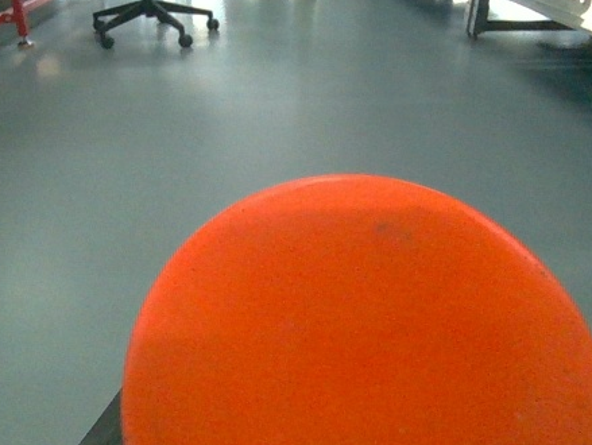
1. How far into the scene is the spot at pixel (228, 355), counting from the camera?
6.9 cm
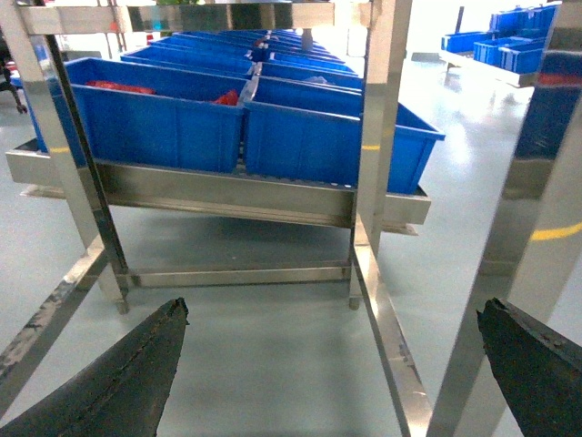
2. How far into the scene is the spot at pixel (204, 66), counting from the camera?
148.0 cm
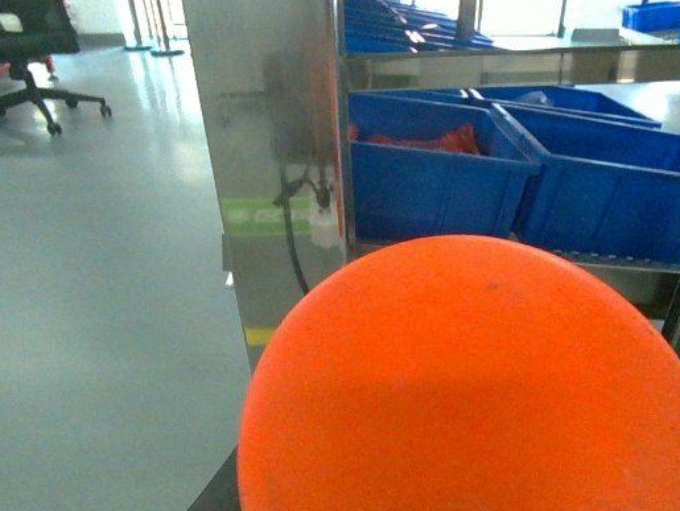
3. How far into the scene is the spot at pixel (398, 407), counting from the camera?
6.9 cm
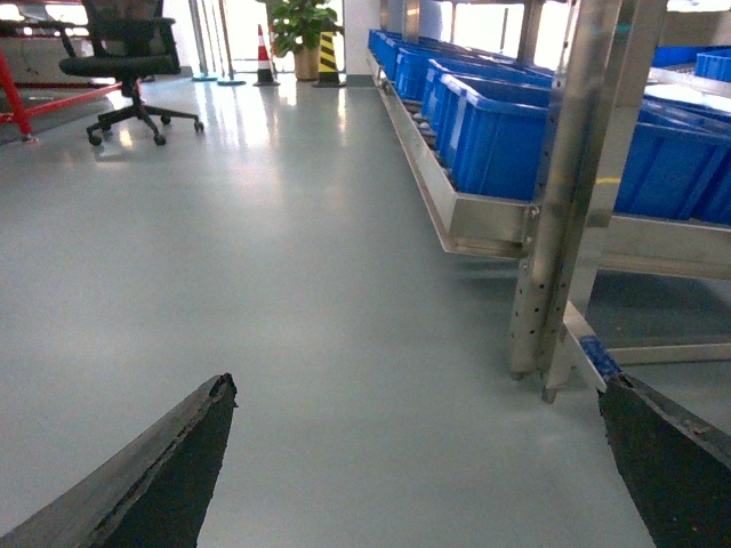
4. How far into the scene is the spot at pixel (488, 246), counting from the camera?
83.6 cm
